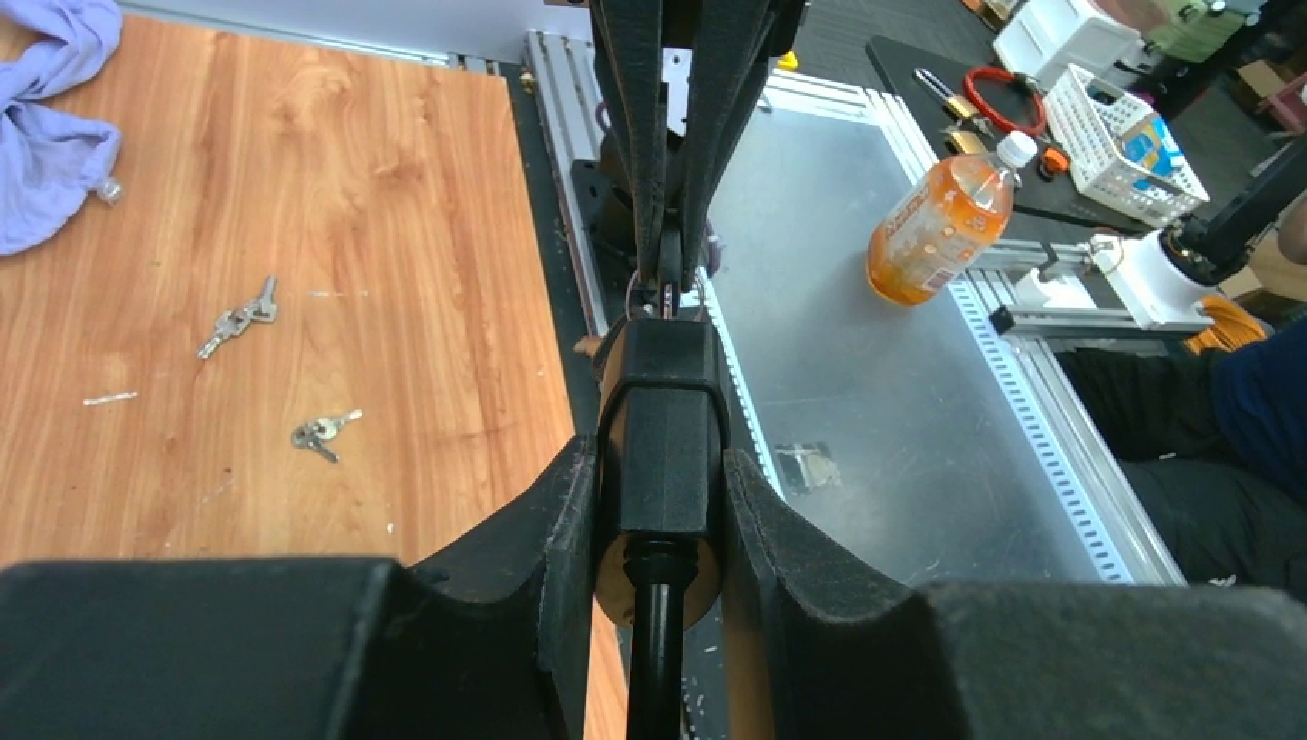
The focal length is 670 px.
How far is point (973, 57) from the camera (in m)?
3.384
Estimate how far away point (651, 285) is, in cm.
18.2
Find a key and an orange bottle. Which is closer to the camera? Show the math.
Key: pixel (305, 440), depth: about 43.8 cm
Orange bottle: pixel (940, 227), depth: about 65.2 cm
Comparison: 43.8 < 65.2
Closer: key
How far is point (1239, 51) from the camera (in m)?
3.165
